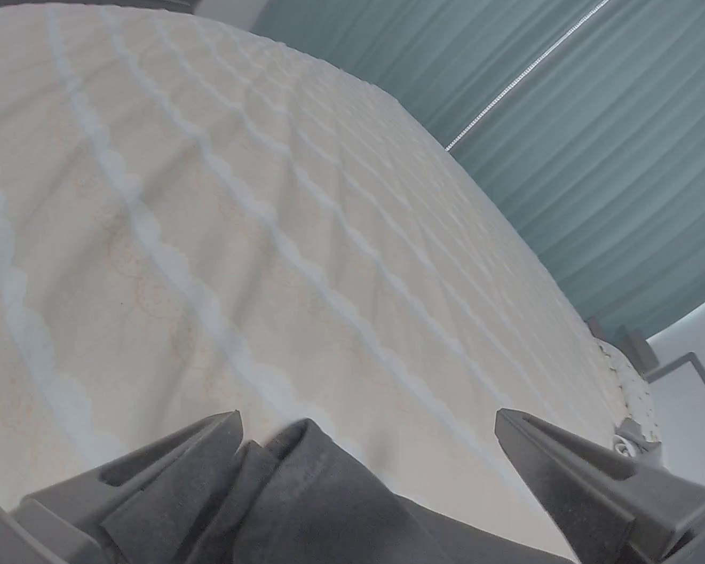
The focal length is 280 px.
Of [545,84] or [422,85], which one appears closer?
[545,84]

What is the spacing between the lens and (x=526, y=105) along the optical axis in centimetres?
107.1

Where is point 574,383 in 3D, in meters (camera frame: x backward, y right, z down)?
(-0.463, 0.468, 0.217)

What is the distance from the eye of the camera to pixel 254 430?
116 millimetres

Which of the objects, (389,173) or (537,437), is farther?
(389,173)

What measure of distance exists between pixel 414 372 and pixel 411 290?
0.088 m

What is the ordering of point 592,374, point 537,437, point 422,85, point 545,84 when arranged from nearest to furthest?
1. point 537,437
2. point 592,374
3. point 545,84
4. point 422,85

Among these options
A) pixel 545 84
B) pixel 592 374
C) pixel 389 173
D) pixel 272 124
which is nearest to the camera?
pixel 272 124

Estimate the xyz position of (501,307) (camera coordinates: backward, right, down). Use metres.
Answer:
(-0.399, 0.234, 0.040)

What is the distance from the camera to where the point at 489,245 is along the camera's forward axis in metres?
0.564

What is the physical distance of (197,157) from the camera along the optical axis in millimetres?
184

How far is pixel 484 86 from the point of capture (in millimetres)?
1119

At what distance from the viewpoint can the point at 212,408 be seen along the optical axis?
11.0cm

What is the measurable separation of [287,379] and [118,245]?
114mm

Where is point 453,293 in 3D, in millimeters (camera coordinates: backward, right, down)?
(-315, 120, 13)

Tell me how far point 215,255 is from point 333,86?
0.604 m

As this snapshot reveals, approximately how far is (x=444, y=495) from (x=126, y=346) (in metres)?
0.202

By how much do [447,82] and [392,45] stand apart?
14.92 inches

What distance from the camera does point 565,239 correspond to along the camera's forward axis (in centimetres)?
126.1

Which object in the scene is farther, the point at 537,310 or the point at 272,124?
the point at 537,310

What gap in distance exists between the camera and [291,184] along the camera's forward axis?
23.6 centimetres

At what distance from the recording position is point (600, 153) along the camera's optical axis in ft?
3.277

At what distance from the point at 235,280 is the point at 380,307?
0.113 metres
